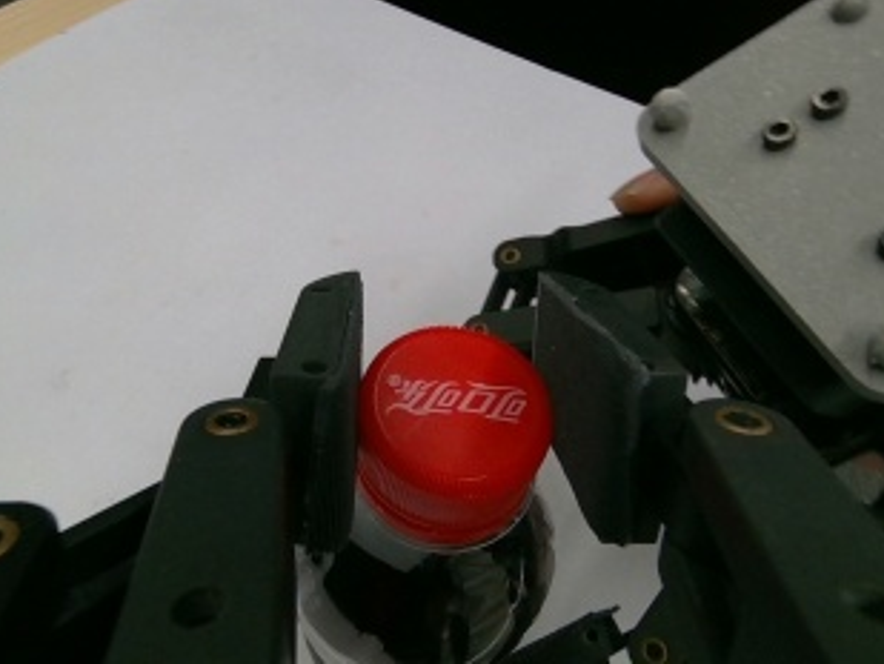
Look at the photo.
Question: Does the red cap stretch wider than 0.015 m?
(A) No
(B) Yes
Answer: (B)

Question: Which object, the small cola bottle or the red cap, has more distance to the camera?
(A) the red cap
(B) the small cola bottle
Answer: (B)

